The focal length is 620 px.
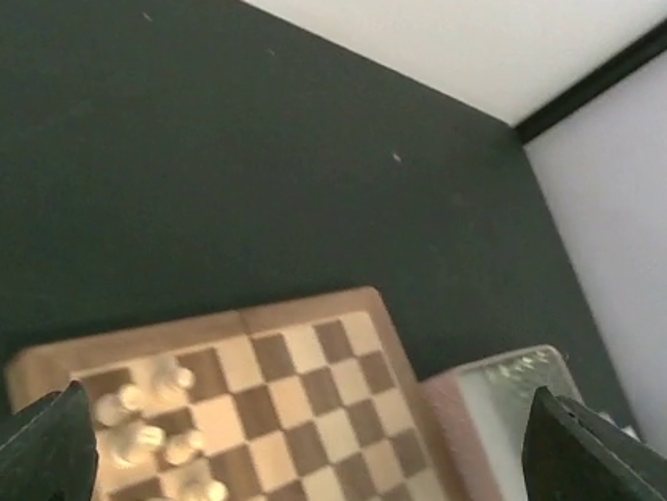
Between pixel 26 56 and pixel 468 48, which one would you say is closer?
pixel 26 56

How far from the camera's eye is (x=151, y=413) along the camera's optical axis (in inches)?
13.74

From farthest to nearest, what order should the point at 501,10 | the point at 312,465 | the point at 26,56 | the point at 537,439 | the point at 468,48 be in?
the point at 468,48, the point at 501,10, the point at 26,56, the point at 312,465, the point at 537,439

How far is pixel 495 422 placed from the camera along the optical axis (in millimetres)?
525

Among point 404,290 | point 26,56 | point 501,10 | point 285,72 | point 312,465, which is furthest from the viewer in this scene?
point 501,10

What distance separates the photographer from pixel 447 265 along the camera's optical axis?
25.69 inches

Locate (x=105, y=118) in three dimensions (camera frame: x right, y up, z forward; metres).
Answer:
(-0.171, 0.099, 0.452)

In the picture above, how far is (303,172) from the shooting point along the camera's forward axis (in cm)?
57.3

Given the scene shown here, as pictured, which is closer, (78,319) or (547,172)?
(78,319)

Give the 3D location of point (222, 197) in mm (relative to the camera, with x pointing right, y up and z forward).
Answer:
(-89, 43, 492)

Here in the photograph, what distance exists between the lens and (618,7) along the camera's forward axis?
31.31 inches

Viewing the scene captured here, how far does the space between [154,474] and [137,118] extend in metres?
0.267

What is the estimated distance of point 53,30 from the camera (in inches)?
17.93

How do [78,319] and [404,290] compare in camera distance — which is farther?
[404,290]

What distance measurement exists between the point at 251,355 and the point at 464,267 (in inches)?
13.06

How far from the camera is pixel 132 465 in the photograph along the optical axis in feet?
1.077

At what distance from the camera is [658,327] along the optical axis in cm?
80.8

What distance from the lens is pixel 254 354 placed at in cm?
41.1

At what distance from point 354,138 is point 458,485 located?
34.8 centimetres

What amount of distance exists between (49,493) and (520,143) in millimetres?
928

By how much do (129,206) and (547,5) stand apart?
1.978ft

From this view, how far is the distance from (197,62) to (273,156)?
109 mm

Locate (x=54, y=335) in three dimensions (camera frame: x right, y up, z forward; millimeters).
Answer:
(-163, -49, 358)
